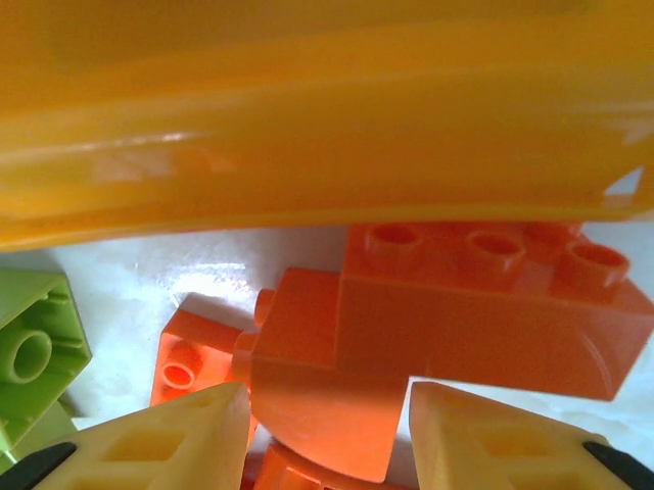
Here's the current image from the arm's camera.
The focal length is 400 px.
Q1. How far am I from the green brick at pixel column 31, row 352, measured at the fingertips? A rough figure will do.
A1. 80mm

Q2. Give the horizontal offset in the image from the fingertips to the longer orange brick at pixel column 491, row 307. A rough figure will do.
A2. 25mm right

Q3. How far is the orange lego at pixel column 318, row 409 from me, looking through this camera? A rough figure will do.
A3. 77mm

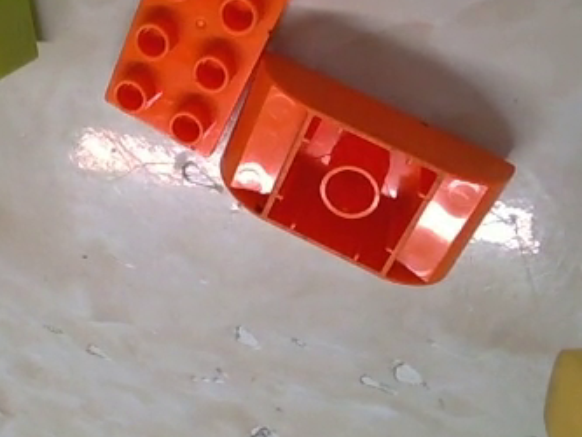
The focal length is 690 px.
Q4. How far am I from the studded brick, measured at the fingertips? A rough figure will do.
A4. 90mm

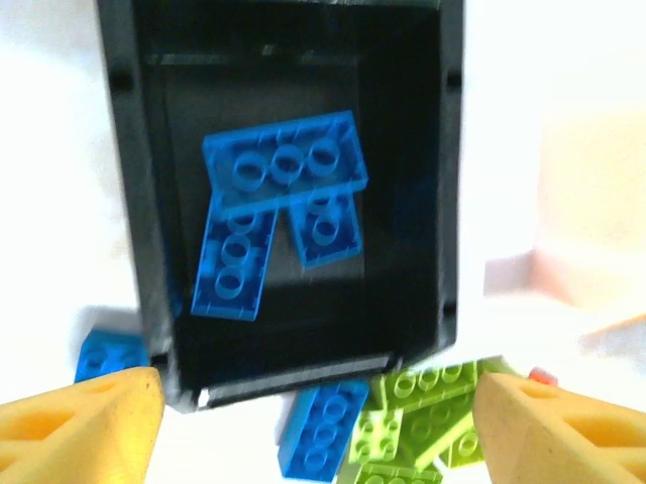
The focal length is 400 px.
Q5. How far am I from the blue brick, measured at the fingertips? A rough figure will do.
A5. 150mm

